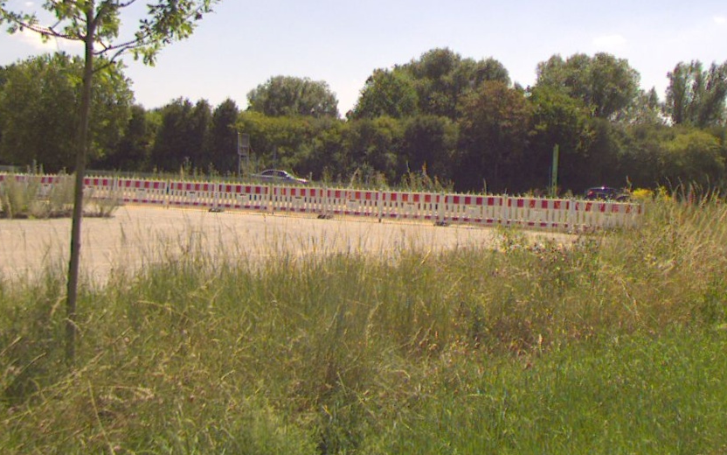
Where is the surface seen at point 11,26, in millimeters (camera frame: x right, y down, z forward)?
(-2046, -1121, 4914)

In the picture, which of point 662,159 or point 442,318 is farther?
point 662,159

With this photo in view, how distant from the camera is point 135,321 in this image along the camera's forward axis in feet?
21.8

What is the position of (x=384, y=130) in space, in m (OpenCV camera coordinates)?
(1.86, -8.49, 78.67)

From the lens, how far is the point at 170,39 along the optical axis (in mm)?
5556

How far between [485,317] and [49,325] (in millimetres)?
3237

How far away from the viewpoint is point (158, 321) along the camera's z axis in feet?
20.9

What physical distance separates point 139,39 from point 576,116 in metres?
74.0

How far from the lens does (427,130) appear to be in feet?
255

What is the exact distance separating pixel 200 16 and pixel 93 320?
7.96 feet

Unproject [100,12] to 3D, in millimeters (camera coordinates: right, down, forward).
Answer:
(-1701, -1332, 5481)

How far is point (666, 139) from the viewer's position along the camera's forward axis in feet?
248

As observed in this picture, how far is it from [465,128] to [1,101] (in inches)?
1594

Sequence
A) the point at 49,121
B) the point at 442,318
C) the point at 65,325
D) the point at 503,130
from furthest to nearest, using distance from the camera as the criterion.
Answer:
the point at 503,130, the point at 49,121, the point at 442,318, the point at 65,325

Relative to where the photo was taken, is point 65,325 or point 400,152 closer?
point 65,325

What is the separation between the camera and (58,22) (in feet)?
16.4

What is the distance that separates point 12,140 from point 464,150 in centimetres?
4068

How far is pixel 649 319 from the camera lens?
6.91 meters

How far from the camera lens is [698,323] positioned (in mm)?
6522

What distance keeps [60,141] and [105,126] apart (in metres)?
3.96

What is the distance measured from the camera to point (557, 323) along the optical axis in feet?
22.8

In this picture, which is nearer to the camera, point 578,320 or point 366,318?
point 578,320

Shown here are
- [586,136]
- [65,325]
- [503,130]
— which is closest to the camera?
[65,325]
